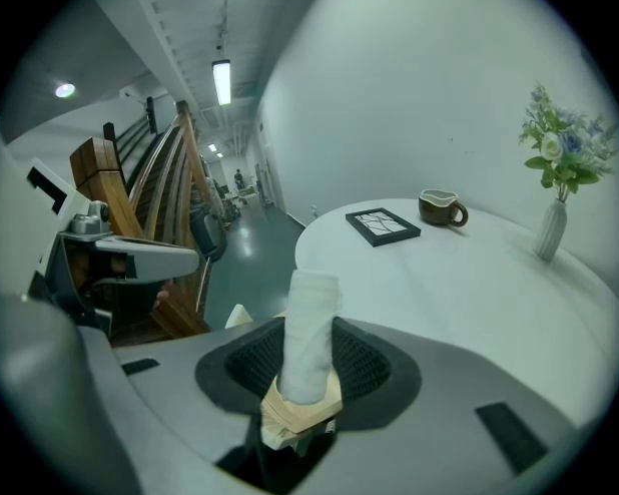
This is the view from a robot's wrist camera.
Question: Is the spot at pixel column 400, row 302 nearer to the point the photo was taken from than the spot at pixel column 414, row 136?
Answer: Yes.

Question: I need the actual distance from the spot at pixel column 260, row 163 to the spot at pixel column 400, row 302, not the on-screen one.
Answer: 3.863 meters.

Question: How far is the spot at pixel column 170, row 294 from where the picture was taken?
Answer: 0.586 meters.

Question: Distance of the spot at pixel column 260, row 163 from the lens?
Answer: 3.199 meters.

Question: What distance is the spot at pixel column 270, row 187 from the camera at?
Answer: 3.330 meters.

Question: In this picture, how far from the camera is the spot at pixel column 342, row 349?
Answer: 0.085 meters.

Question: Is it more than 0.3 meters from the camera to the spot at pixel column 354, row 155?
Answer: Yes.

